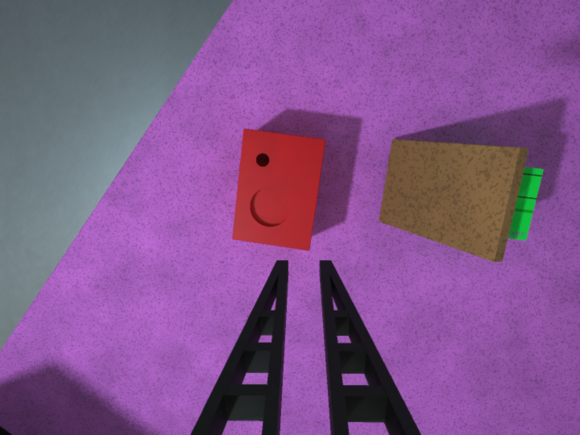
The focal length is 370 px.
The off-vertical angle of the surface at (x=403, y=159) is 32 degrees.
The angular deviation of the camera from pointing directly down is 12 degrees.
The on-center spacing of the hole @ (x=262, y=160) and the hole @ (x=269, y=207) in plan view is 2 in.
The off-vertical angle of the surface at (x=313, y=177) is 90 degrees.
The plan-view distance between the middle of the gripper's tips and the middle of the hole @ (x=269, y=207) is 2 in.
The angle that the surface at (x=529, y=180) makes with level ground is 0 degrees.
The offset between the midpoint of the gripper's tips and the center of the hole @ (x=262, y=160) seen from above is 2 in.
